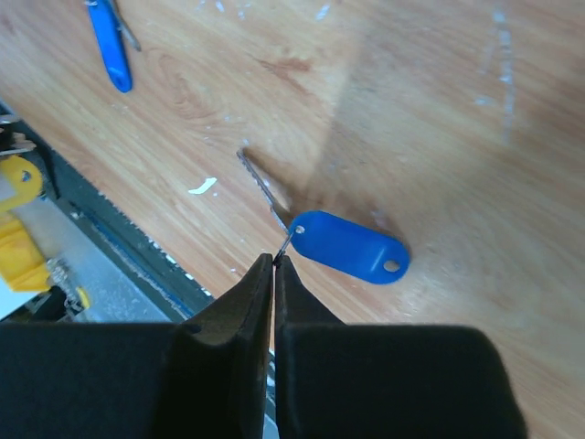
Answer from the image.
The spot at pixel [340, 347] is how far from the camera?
3.2 cm from the camera.
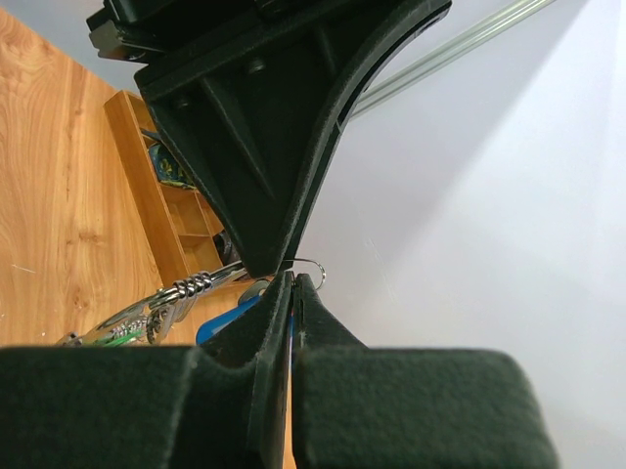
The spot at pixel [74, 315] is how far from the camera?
41.5 cm from the camera.
